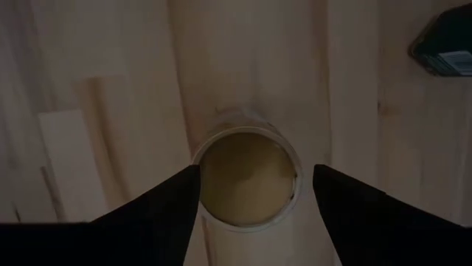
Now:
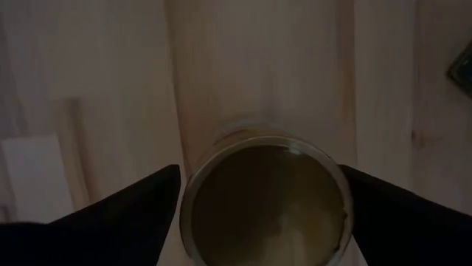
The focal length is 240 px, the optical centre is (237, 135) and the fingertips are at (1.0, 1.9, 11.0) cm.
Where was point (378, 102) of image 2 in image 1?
[349, 78]
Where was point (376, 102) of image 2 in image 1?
[347, 78]
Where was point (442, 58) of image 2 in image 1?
[404, 38]
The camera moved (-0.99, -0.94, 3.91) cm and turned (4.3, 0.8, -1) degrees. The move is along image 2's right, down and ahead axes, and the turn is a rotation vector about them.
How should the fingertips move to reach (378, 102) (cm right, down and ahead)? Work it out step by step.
Same point in image 1: (349, 78)
Lens distortion: small
Corrected for the turn = (349, 78) rotated by (-4.3, -0.8, 1) degrees = (344, 99)
Disparity in x = 344 - 378 = -34 px
Pixels from centre = 344 - 237 = 107 px
Depth = (focal length * move right - pixels from centre * move ahead) / disparity = (240 * (-0.99) - 107 * 3.91) / (-34) = (-237.6 - 418.37) / (-34) = -655.97 / (-34) = 19.3 cm
Right of the camera ≈ 11.5 cm
Down from the camera ≈ -2.7 cm
From the fingertips = (right, down, depth) - fingertips = (11.5, -2.7, 19.3) - (1.0, 1.9, 11.0) = (10.5, -4.6, 8.3) cm
Between the fingers? no
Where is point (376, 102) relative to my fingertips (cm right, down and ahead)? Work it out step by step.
Same point in image 1: (347, 78)
Lens distortion: small
Corrected for the turn = (347, 78) rotated by (-4.3, -0.8, 1) degrees = (342, 99)
Disparity in x = 342 - 376 = -34 px
Pixels from centre = 342 - 237 = 105 px
Depth = (focal length * move right - pixels from centre * move ahead) / disparity = (240 * (-0.99) - 105 * 3.91) / (-34) = (-237.6 - 410.55) / (-34) = -648.15 / (-34) = 19.1 cm
Right of the camera ≈ 11.2 cm
Down from the camera ≈ -2.7 cm
From the fingertips = (right, down, depth) - fingertips = (11.2, -2.7, 19.1) - (1.0, 1.9, 11.0) = (10.2, -4.6, 8.1) cm
Between the fingers? no
